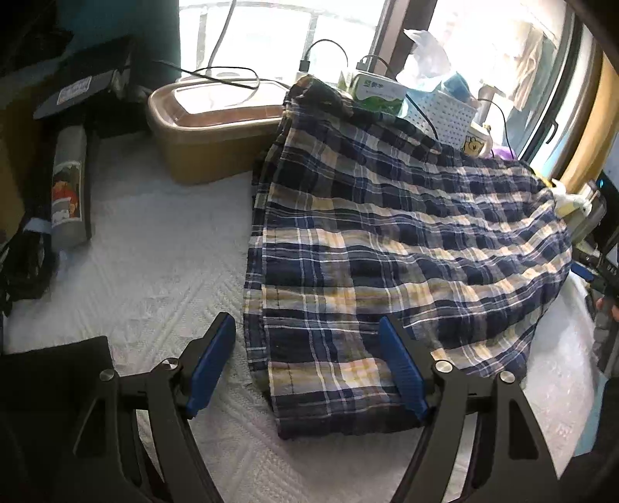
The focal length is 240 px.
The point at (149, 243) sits 14.6 centimetres from the camera.
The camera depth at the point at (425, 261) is 16.3 centimetres.
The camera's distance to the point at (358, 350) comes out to 11.8 centimetres.
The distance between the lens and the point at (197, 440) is 8.4 centimetres.
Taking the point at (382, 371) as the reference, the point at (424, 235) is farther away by 7.8 centimetres.
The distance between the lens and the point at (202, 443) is 8.4 centimetres.
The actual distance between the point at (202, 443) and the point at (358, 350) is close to 9.8 centimetres.
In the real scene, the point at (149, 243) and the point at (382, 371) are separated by 17.2 centimetres, point to point.
